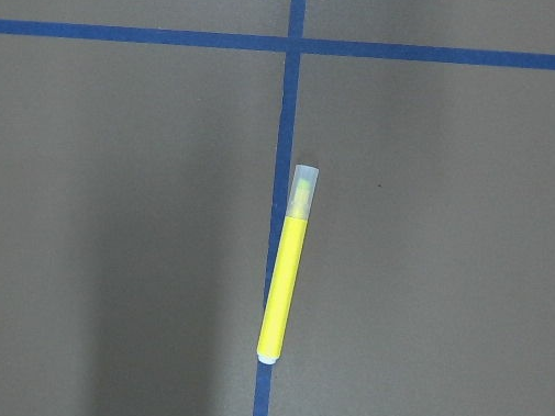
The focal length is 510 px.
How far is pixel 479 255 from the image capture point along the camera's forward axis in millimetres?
346

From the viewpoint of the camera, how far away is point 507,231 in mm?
346

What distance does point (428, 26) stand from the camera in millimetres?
348

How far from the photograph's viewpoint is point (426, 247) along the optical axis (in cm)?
34.7

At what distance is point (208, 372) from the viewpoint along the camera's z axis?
348 millimetres

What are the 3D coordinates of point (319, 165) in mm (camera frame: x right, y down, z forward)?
(28, -29, 348)

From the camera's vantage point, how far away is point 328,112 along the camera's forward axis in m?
0.348

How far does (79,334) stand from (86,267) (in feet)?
0.156

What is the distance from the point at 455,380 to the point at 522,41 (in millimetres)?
231

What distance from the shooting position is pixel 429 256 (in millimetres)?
347

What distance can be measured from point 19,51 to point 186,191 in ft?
0.512

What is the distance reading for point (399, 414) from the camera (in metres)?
0.346

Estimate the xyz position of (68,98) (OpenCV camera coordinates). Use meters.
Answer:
(-0.147, -0.077, 0.350)

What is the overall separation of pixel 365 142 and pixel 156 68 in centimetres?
15.3

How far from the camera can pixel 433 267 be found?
13.65 inches

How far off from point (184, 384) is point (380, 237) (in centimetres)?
16.9

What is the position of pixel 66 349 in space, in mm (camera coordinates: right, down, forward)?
(-148, 100, 349)

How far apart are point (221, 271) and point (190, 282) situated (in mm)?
23
